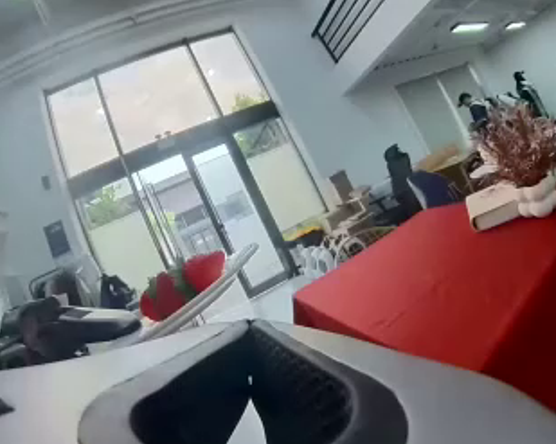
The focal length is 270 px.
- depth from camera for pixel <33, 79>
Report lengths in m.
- 3.003 meters
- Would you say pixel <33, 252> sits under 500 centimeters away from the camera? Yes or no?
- yes
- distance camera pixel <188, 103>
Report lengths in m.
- 3.932 meters
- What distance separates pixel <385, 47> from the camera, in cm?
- 318.9 centimeters
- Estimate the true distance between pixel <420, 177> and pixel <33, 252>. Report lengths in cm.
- 461.0 centimeters
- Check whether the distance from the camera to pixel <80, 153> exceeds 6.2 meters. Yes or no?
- no
